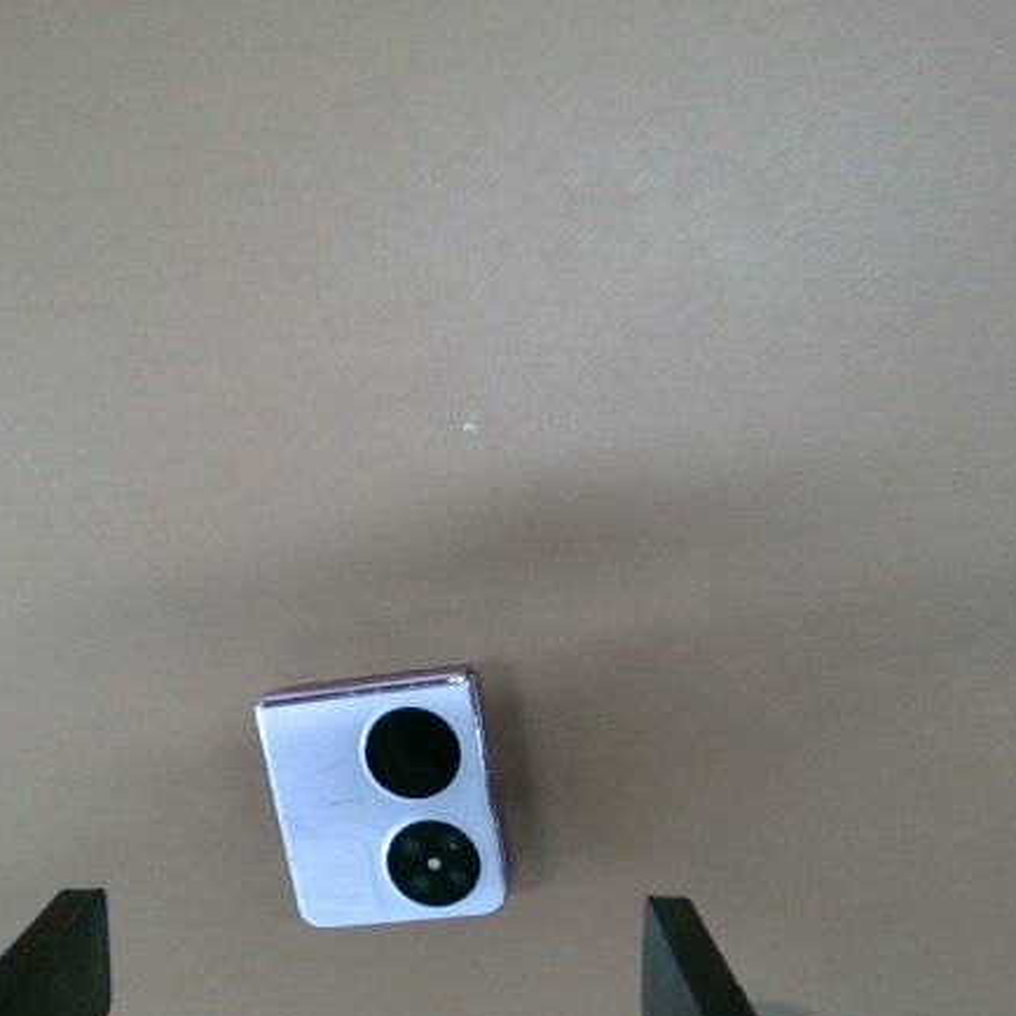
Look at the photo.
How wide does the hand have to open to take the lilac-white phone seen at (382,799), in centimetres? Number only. 7.3
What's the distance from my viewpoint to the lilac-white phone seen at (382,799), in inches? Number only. 11.9
